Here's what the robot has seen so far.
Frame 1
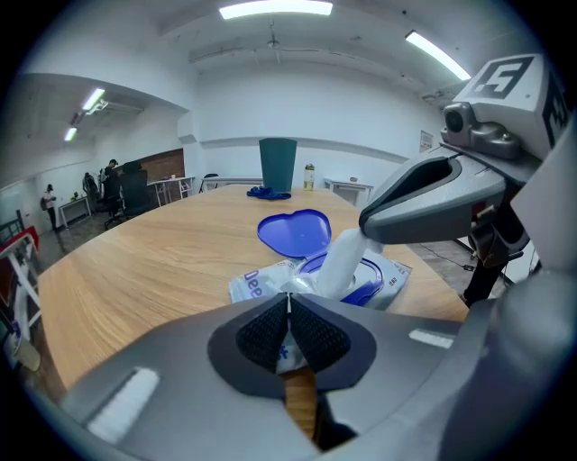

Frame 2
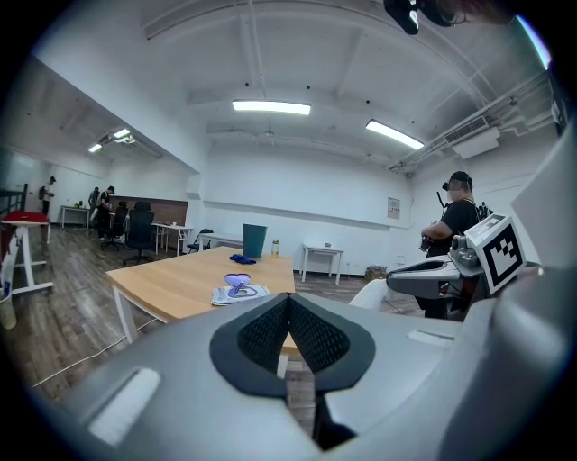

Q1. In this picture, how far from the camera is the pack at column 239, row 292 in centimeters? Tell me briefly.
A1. 45.4cm, roughly.

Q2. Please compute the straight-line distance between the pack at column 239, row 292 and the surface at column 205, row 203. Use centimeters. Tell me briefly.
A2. My estimate is 339.7cm.

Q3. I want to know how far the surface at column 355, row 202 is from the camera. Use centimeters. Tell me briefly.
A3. 310.9cm from the camera.

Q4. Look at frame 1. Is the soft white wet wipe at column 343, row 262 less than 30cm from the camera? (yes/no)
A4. Yes.

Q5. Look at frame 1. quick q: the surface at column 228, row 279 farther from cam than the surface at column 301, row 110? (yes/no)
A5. No.

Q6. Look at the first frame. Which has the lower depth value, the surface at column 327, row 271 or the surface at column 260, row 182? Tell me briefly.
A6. The surface at column 327, row 271 sits closer.

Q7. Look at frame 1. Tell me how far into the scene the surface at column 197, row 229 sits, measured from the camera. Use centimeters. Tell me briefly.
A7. That's 27.4cm.

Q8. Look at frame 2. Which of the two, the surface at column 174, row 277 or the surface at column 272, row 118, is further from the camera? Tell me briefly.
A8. The surface at column 272, row 118 is deeper.

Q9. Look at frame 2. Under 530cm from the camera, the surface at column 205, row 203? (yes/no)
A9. Yes.

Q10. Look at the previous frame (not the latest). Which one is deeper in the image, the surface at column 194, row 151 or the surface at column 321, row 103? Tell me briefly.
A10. The farther one is the surface at column 194, row 151.

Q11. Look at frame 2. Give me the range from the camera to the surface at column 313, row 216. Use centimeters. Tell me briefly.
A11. Close to 314.0cm.

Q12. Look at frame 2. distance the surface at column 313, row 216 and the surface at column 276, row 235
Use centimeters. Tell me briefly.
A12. 97.1cm or so.

